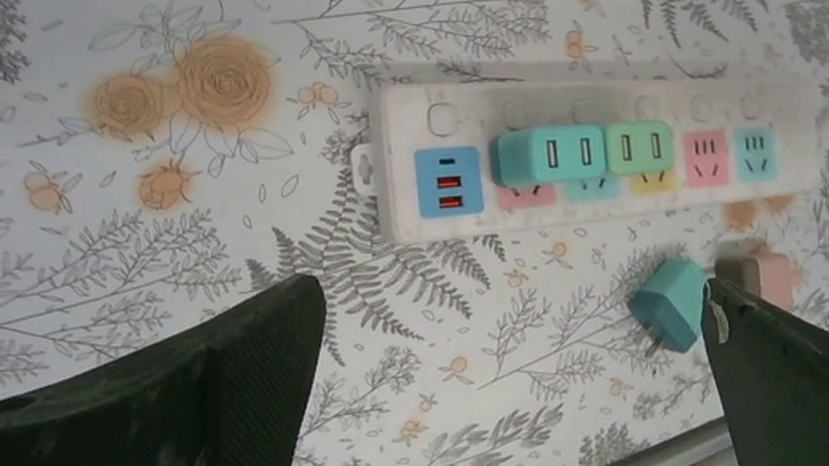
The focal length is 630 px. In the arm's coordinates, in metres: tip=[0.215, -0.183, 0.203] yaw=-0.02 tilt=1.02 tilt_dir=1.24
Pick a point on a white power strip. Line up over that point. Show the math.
White power strip: pixel (432, 130)
Going straight down, the gripper lands at: (348, 274)
Offset right in the picture ≈ 0.033 m
Offset up in the picture ≈ 0.071 m
Picture right, in the arm's axes = (cos(yaw), sin(yaw)) = (cos(-0.02), sin(-0.02)) = (1.000, -0.020)
Picture up, in the arm's axes = (-sin(yaw), cos(yaw)) = (0.020, 1.000)
Move = offset right * picture right + offset up * picture up = 0.033 * (1.000, -0.020) + 0.071 * (0.020, 1.000) = (0.034, 0.070) m
New position = tip + move = (0.215, -0.183) + (0.034, 0.070) = (0.249, -0.113) m
Length of the move = sqrt(0.034^2 + 0.070^2) = 0.078 m
Already lined up (within 0.02 m)? 0.078 >= 0.02, so no
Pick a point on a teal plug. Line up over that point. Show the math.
Teal plug: pixel (665, 305)
Going straight down, the gripper lands at: (348, 274)
Offset right in the picture ≈ 0.183 m
Offset up in the picture ≈ -0.020 m
Picture right, in the arm's axes = (cos(yaw), sin(yaw)) = (cos(-0.02), sin(-0.02)) = (1.000, -0.020)
Picture up, in the arm's axes = (-sin(yaw), cos(yaw)) = (0.020, 1.000)
Move = offset right * picture right + offset up * picture up = 0.183 * (1.000, -0.020) + (-0.020) * (0.020, 1.000) = (0.183, -0.024) m
New position = tip + move = (0.215, -0.183) + (0.183, -0.024) = (0.398, -0.207) m
Length of the move = sqrt(0.183^2 + (-0.024)^2) = 0.185 m
Already lined up (within 0.02 m)? 0.185 >= 0.02, so no
